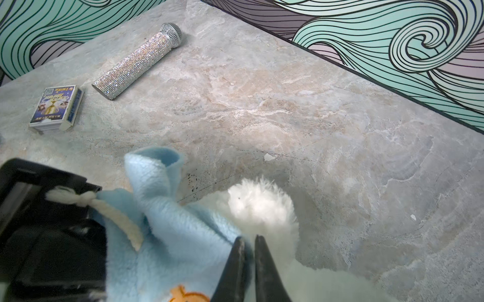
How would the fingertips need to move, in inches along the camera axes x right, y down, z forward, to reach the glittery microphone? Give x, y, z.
(-9.4, -9.0, 10.8)
